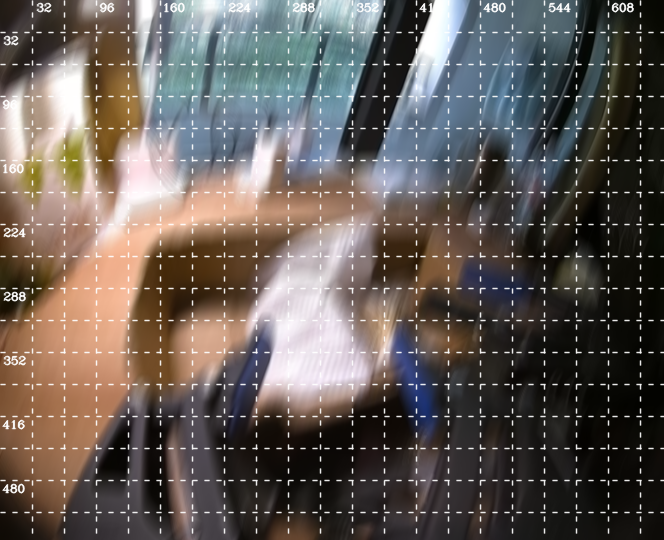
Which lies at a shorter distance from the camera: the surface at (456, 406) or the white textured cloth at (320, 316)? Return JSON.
{"answer": "surface at (456, 406)"}
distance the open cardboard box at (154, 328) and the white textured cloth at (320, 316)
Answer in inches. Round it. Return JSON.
{"answer_in": 5}
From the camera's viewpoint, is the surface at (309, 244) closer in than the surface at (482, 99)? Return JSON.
{"answer": true}
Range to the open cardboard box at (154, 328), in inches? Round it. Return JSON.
{"answer_in": 5}
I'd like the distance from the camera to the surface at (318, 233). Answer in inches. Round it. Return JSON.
{"answer_in": 8}
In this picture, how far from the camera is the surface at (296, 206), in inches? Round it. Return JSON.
{"answer_in": 13}
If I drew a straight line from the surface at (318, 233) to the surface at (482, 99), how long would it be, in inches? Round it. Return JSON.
{"answer_in": 86}
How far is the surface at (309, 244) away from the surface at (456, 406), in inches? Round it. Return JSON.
{"answer_in": 6}
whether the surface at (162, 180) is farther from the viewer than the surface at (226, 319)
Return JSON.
{"answer": true}
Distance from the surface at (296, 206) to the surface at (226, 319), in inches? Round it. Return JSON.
{"answer_in": 8}
